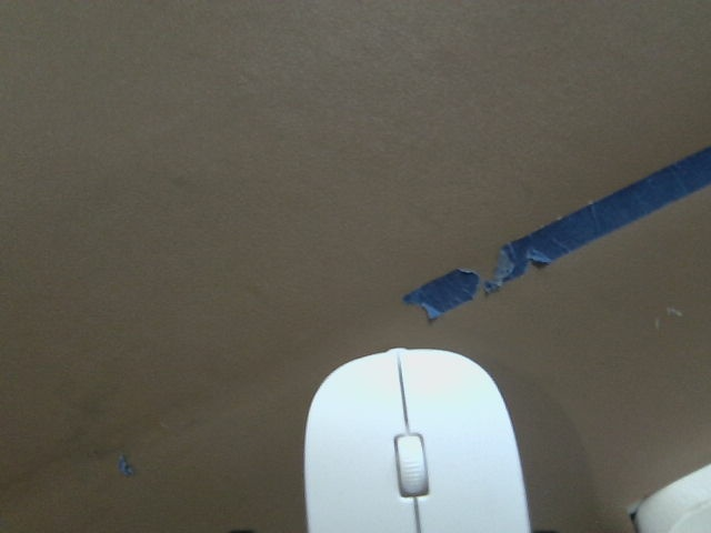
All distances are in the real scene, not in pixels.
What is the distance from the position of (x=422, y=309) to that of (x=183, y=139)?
8.4 centimetres

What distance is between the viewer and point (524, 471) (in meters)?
0.153

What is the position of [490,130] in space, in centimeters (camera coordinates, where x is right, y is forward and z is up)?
(3.8, 14.4, 3.9)

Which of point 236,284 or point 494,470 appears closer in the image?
point 494,470

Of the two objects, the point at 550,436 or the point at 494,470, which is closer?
the point at 494,470

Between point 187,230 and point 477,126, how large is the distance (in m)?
0.088

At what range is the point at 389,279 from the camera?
149 mm

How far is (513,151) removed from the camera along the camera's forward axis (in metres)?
0.145

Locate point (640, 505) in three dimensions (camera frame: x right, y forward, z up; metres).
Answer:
(0.084, 0.153, -0.070)

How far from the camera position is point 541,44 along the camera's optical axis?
14.2 cm

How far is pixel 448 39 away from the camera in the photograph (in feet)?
0.467

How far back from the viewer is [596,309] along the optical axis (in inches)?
5.83

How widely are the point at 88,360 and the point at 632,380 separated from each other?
0.525 feet

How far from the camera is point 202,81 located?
5.72 inches

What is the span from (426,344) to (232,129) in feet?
0.272

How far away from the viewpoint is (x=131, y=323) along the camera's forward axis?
0.152 meters

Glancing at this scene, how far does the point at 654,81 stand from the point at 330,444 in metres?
0.132

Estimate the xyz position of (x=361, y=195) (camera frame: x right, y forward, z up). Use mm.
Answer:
(2, 147, 21)

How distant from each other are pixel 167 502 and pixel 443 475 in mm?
86

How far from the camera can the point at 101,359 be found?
0.154 m
